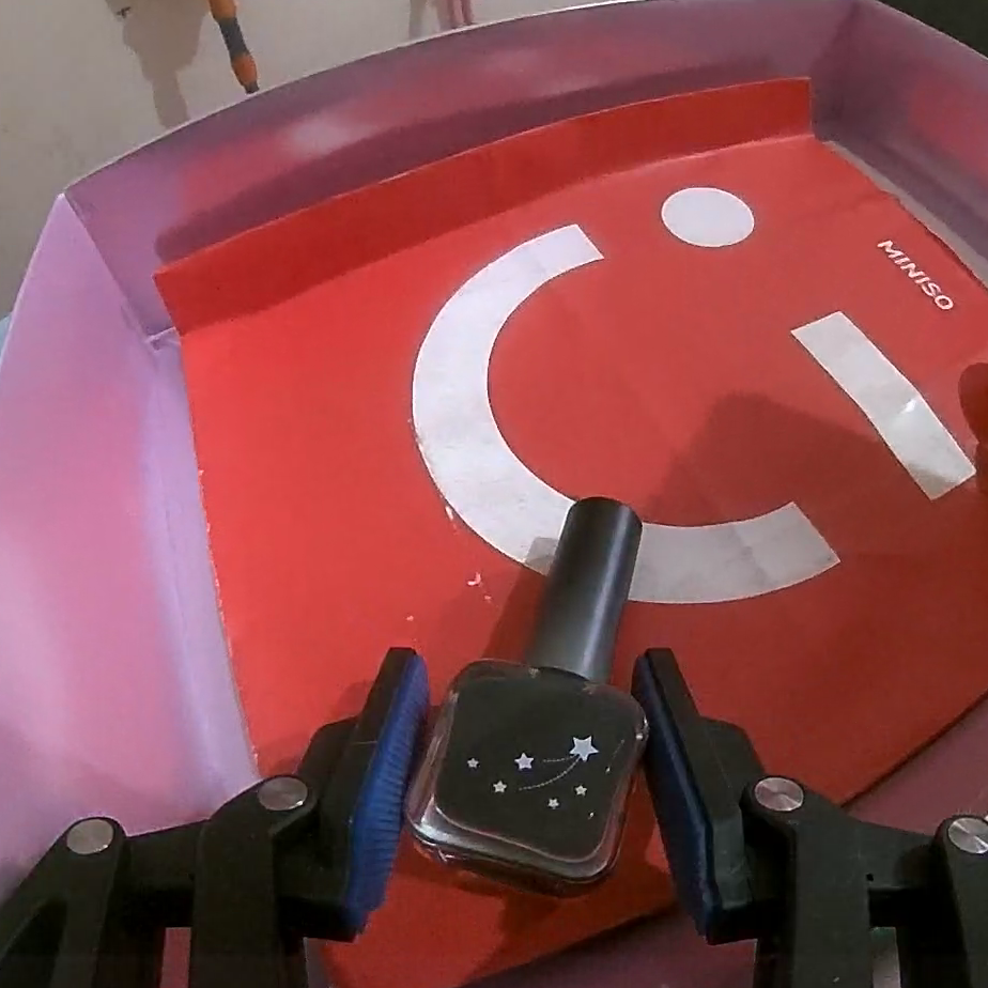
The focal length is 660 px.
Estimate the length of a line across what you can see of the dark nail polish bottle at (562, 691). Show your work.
Real size ≈ 3.0 cm
Edge pixels: (466, 668), (640, 711)
Size in pixels = √((640 − 466)² + (711 − 668)²) = 179 px
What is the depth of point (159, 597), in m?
0.136
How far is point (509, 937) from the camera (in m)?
0.103
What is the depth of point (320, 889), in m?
0.065
